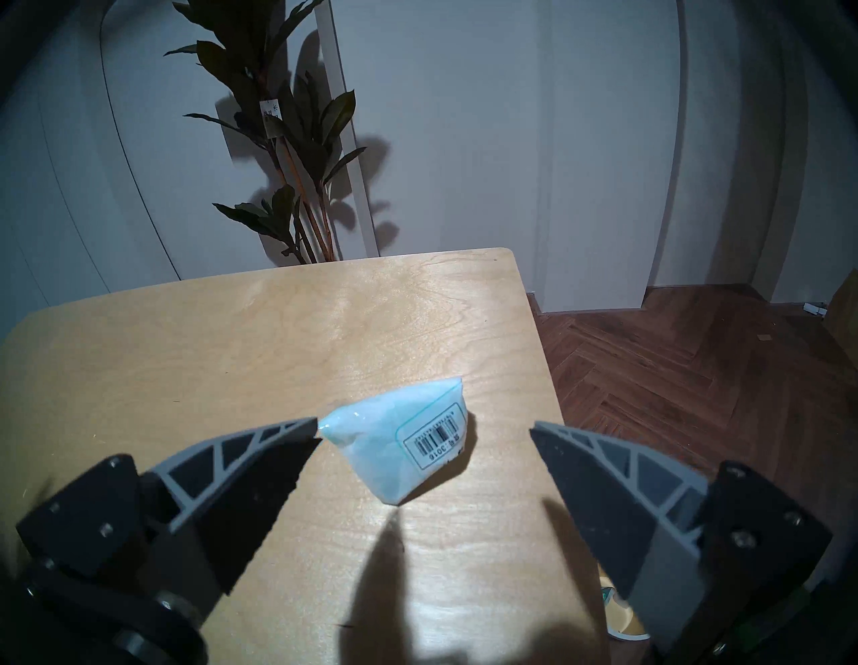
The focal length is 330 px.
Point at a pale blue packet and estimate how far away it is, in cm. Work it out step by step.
Position in the image: (400, 436)
Edge pixels: (352, 468), (461, 377)
Size in the image = sqrt((461 - 352)^2 + (468 - 377)^2) = 142 px
Actual size: about 7.7 cm
Depth = focal length * actual size / size in the image = 330 * 7.7 / 142 = 17.9 cm
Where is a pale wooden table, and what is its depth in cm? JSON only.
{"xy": [260, 334], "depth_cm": 33.6}
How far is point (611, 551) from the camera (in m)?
0.070
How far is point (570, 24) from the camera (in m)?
0.881
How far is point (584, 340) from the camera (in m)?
1.363
